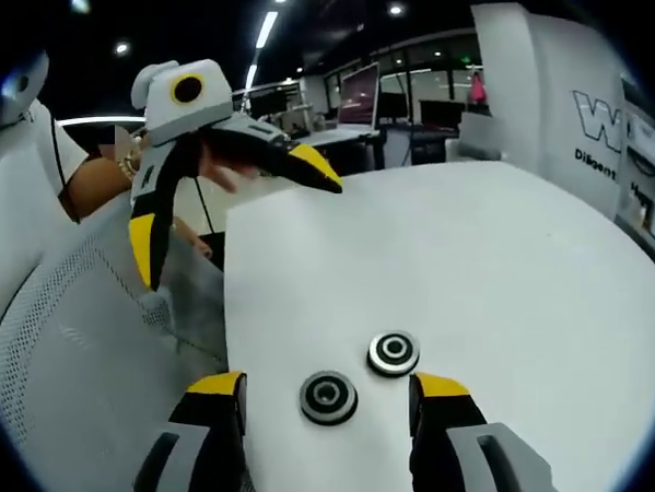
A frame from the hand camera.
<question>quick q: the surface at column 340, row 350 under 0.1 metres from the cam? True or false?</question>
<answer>false</answer>
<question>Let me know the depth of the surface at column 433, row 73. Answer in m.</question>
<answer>Depth: 2.382 metres.</answer>
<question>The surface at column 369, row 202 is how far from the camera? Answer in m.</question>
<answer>0.441 metres from the camera.</answer>
